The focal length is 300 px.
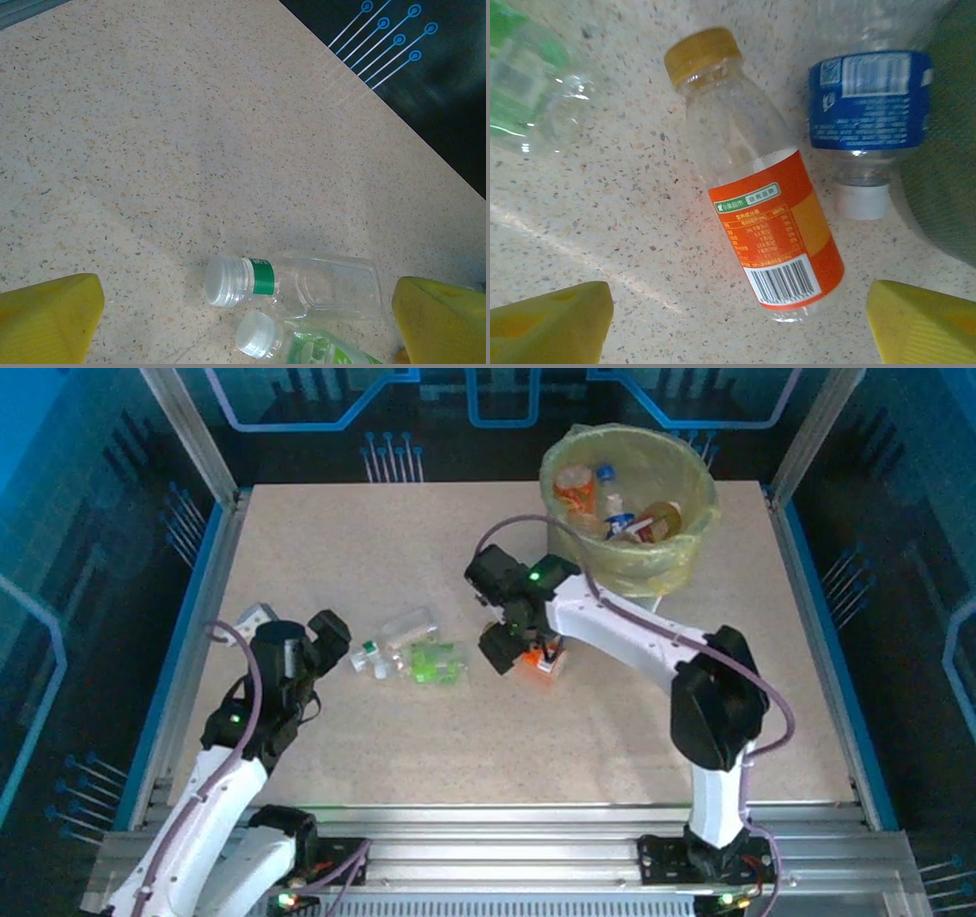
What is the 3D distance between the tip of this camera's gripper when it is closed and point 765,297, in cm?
7.5

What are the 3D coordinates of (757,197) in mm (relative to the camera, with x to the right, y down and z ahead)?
(11, 6, 144)

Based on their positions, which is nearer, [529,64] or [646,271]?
[529,64]

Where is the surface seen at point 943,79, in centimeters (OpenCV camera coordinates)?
(11.4, -5.8, 16.0)

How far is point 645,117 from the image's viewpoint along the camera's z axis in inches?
7.22

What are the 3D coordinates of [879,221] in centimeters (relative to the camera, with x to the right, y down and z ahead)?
(11.0, 2.7, 22.3)

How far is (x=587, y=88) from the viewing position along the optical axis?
0.17 meters

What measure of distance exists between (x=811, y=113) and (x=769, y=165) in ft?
0.15

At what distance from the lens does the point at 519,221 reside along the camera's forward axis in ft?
0.59

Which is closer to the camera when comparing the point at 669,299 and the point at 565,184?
the point at 565,184

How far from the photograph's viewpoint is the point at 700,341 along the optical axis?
215 mm

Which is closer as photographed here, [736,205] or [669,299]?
[736,205]

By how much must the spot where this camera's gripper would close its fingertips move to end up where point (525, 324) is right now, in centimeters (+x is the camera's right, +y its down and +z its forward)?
(-5.1, -0.1, -2.3)

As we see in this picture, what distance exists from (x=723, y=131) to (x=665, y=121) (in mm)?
52

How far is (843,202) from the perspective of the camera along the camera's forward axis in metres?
0.17

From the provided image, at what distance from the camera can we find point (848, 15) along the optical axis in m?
0.19

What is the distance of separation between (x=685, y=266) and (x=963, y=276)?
0.754 ft

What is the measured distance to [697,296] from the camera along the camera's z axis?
20.9cm

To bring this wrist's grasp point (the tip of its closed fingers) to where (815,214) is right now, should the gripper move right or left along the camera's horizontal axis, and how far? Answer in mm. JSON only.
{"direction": "right", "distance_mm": 41}

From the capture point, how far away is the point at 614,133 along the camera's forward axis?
0.18 meters

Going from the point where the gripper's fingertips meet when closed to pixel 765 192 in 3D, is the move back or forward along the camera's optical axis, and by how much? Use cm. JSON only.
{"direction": "forward", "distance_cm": 5.1}

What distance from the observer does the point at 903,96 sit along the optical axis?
14.0cm

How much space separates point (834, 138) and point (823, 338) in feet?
0.54

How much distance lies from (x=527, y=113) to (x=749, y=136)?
0.10m

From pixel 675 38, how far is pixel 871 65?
0.370 ft
